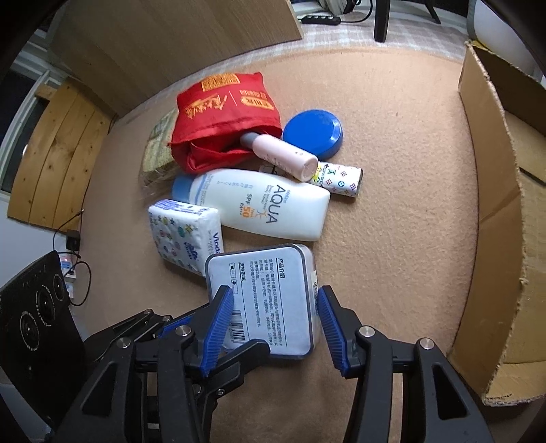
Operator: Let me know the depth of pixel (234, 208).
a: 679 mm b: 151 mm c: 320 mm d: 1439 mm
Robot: b: 151 mm
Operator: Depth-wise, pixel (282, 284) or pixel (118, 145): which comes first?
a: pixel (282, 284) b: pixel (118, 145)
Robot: a: pixel (282, 284)
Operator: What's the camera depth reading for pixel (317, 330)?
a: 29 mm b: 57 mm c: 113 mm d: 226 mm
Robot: c: 113 mm
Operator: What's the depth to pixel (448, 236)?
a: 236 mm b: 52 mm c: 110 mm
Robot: c: 110 mm
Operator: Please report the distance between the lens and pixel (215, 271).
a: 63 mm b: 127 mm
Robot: b: 127 mm
